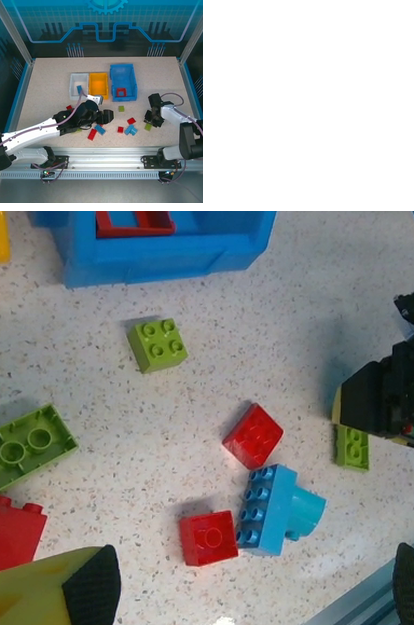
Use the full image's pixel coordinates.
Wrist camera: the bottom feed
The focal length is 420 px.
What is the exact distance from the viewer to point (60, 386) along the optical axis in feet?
0.943

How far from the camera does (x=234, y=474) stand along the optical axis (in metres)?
0.326

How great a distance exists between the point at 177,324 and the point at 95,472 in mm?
134

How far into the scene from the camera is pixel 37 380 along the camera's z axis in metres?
0.282

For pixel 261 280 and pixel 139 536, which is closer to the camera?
pixel 139 536

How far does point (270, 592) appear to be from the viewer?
1.025ft

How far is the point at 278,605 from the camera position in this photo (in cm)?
31.2

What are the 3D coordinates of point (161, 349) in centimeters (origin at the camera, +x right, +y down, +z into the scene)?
(-3.2, -4.9, 30.3)

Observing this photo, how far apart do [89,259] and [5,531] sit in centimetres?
16.0

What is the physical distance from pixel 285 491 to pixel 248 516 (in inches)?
1.27

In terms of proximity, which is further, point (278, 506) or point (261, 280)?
point (261, 280)

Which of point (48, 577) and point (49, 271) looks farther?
point (49, 271)

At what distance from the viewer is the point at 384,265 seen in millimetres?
496

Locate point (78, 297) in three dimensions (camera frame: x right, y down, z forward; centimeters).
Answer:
(-9.1, -8.6, 31.0)

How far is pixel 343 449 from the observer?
0.367 meters

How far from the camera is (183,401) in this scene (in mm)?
325

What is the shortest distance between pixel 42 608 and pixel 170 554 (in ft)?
0.753
